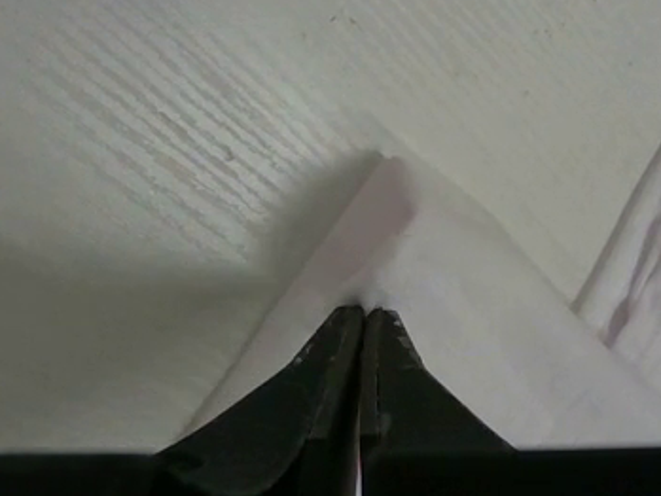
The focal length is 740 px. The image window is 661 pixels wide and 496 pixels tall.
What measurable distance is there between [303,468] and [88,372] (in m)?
0.084

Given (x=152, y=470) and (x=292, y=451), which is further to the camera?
(x=292, y=451)

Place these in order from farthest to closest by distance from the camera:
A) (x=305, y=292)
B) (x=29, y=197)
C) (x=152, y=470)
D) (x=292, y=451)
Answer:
(x=305, y=292) → (x=29, y=197) → (x=292, y=451) → (x=152, y=470)

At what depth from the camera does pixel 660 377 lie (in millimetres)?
235

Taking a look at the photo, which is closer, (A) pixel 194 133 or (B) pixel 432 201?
(A) pixel 194 133

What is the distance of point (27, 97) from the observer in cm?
13.0

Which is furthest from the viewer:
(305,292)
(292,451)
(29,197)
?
(305,292)

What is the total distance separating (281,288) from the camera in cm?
16.1

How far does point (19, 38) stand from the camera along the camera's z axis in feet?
0.419

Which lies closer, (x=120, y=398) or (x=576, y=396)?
(x=120, y=398)

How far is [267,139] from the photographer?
0.153m

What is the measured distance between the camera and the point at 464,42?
0.173 m

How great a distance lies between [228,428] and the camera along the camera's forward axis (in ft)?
0.283

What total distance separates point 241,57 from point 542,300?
0.104 m

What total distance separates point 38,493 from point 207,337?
0.123 m

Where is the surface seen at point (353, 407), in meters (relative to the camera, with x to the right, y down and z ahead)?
(0.003, 0.022, 0.104)

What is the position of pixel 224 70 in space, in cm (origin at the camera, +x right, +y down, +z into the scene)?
(-2.0, -3.5, 14.6)

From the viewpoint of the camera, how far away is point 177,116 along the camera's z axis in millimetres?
143

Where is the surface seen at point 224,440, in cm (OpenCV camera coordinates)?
(-1.2, 2.1, 8.2)

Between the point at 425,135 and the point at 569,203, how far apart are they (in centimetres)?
5.4

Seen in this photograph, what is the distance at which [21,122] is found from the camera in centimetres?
13.0

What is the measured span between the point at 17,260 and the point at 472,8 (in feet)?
0.371
